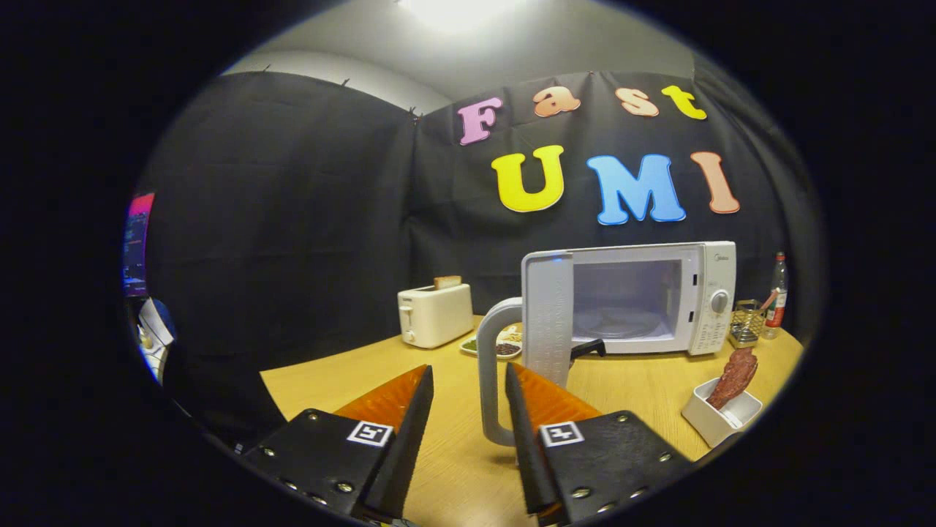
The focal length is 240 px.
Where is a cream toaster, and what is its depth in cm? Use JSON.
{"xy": [436, 317], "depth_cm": 54.6}
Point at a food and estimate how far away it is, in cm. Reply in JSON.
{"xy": [443, 282], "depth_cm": 61.0}
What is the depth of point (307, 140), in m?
0.645
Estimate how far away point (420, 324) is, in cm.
54.1
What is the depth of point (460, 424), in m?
0.253
